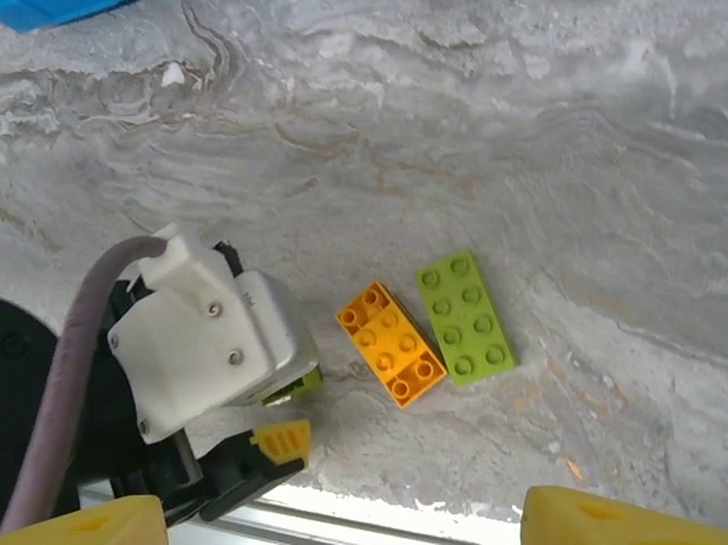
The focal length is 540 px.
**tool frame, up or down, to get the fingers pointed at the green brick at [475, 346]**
Down.

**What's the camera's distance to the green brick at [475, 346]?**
~266 millimetres.

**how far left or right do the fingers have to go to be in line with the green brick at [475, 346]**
Right by 68 millimetres.

